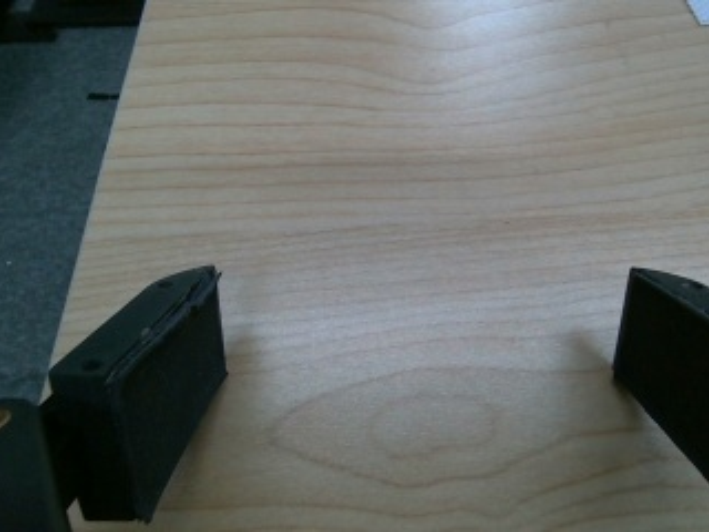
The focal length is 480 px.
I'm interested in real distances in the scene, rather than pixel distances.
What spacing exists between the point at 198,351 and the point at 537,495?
0.067 m

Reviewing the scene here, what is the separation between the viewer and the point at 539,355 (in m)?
0.101

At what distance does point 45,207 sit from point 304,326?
3.358 ft

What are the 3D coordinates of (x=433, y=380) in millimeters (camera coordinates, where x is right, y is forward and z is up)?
(16, 100, -24)

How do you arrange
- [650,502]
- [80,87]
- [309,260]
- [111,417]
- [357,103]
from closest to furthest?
[111,417], [650,502], [309,260], [357,103], [80,87]

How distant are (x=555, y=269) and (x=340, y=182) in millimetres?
57

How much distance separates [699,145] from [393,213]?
8.6 cm

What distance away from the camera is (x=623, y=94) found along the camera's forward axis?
0.441 ft

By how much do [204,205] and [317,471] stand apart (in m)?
0.070

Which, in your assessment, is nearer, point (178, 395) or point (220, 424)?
point (178, 395)

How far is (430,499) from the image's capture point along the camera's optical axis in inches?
3.51

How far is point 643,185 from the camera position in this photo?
12.0cm

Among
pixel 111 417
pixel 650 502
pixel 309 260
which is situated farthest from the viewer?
pixel 309 260

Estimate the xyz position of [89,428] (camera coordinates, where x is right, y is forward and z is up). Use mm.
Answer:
(-34, 63, -21)

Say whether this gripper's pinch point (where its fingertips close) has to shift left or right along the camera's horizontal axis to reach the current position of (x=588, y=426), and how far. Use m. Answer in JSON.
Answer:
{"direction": "right", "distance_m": 0.032}

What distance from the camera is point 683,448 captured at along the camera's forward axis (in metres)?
0.072

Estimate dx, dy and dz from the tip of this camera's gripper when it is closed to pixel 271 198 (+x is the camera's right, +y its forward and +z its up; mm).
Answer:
(-36, 10, 25)

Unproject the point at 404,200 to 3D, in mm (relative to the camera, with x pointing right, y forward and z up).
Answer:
(13, 121, 16)

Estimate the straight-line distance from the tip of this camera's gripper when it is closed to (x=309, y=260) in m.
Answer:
0.027

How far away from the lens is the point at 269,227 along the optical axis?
0.119m

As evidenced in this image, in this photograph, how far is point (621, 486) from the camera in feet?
0.289

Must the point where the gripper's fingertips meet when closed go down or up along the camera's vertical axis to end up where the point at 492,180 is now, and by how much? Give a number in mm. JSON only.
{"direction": "up", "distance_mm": 30}

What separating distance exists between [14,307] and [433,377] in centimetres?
95.6

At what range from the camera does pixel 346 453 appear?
0.308 ft

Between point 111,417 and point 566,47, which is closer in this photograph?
point 111,417

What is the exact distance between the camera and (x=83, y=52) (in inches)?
45.33

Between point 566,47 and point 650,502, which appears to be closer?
point 650,502
